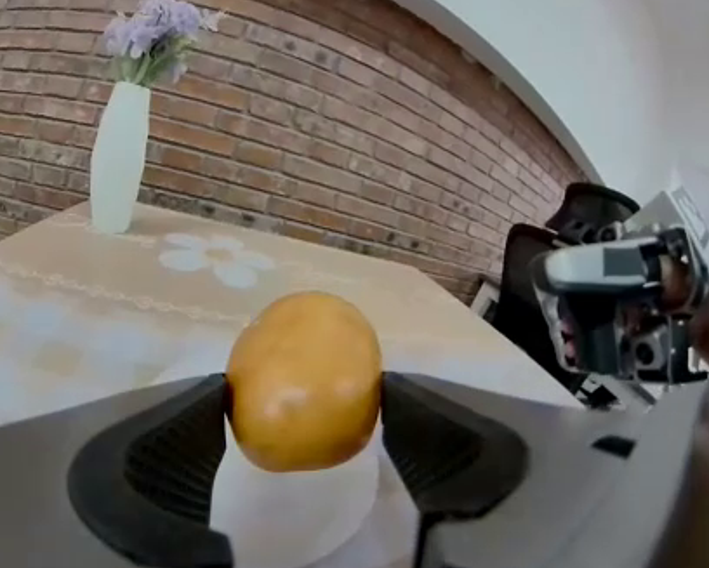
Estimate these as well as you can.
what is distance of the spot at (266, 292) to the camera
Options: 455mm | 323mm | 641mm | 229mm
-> 323mm
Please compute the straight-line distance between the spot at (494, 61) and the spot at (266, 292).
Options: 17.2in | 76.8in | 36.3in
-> 36.3in
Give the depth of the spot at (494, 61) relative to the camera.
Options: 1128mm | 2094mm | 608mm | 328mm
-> 608mm
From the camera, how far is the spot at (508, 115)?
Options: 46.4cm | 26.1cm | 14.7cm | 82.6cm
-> 82.6cm
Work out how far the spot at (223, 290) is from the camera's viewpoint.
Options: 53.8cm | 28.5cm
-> 28.5cm
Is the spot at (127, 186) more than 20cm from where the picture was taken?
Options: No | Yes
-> Yes
